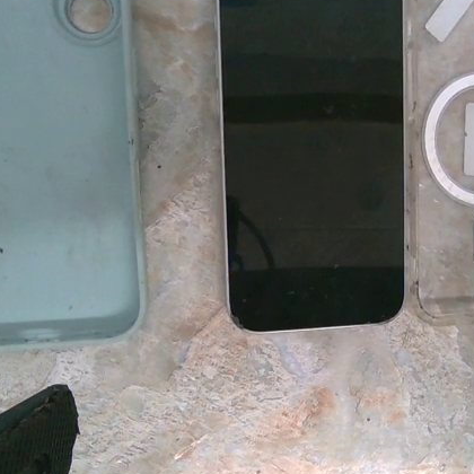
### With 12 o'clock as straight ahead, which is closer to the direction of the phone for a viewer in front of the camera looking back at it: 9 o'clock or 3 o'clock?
9 o'clock

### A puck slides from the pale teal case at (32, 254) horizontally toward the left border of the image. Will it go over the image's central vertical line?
no

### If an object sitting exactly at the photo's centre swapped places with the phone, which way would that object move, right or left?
right

